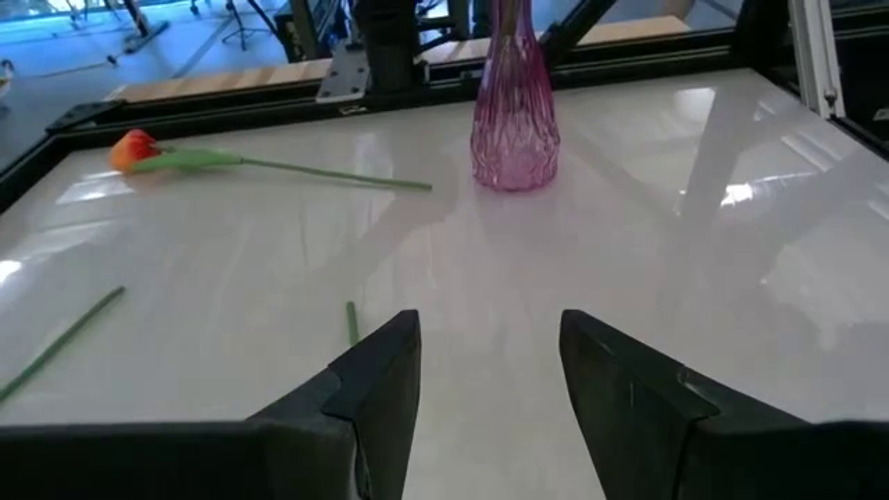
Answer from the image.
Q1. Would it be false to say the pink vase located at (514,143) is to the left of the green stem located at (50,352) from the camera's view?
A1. yes

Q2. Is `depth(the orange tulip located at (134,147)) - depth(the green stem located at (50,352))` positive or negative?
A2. positive

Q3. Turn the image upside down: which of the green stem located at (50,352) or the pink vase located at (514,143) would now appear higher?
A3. the green stem

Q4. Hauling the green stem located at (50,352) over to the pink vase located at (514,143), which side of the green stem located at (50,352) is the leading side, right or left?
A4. right

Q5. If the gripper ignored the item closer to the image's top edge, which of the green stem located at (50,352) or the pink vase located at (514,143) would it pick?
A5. the green stem

